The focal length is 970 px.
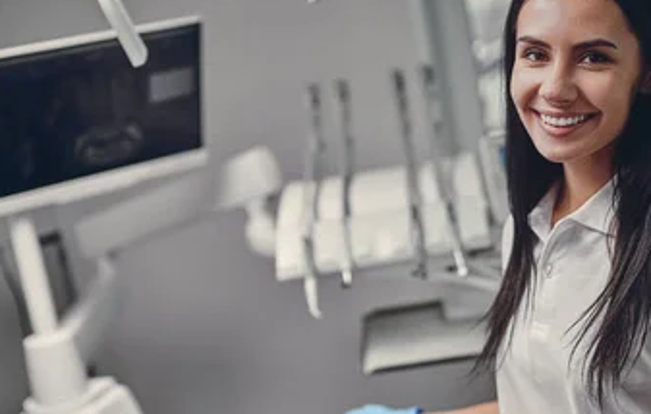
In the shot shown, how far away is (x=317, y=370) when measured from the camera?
2.48m

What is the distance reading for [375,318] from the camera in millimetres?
2228

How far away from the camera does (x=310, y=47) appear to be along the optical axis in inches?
91.9

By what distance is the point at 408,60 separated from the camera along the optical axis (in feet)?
7.49

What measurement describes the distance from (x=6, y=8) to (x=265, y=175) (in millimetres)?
885

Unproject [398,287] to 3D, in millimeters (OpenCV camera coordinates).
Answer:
(178, 195, 2340)

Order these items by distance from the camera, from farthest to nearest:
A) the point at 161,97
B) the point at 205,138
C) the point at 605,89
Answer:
the point at 205,138
the point at 161,97
the point at 605,89

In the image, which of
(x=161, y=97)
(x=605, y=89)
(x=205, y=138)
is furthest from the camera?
(x=205, y=138)

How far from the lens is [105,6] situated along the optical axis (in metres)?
1.22

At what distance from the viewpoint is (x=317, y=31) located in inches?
91.4

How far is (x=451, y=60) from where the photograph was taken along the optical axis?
2250 millimetres

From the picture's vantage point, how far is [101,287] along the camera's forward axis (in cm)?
212

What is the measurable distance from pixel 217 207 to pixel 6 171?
0.46 m

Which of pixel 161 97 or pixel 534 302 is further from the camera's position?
pixel 161 97

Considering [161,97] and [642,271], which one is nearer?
[642,271]

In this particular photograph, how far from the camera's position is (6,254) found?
7.74ft

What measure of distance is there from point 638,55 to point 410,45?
1238 millimetres

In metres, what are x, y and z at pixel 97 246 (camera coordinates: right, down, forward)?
(-0.49, 0.08, 2.06)

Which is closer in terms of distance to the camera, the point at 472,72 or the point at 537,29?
the point at 537,29

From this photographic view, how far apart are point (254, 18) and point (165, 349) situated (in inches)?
35.0

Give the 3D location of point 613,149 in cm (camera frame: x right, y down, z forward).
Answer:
(34, -7, 113)

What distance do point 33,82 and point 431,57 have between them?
0.96 m

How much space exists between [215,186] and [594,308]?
1.05 m
